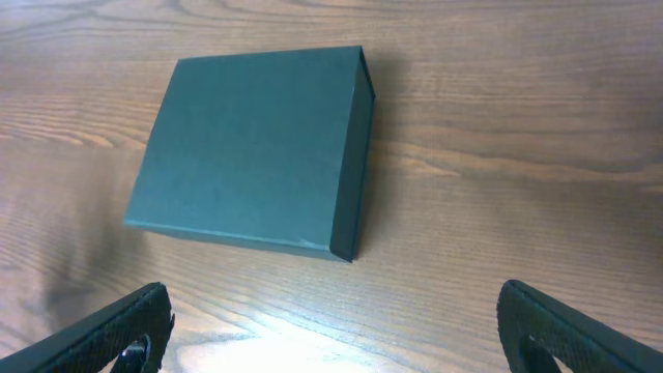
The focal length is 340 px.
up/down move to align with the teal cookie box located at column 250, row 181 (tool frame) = Down by 42 mm.
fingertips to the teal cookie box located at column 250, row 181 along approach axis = 183 mm.
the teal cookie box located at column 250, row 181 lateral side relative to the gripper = Left.
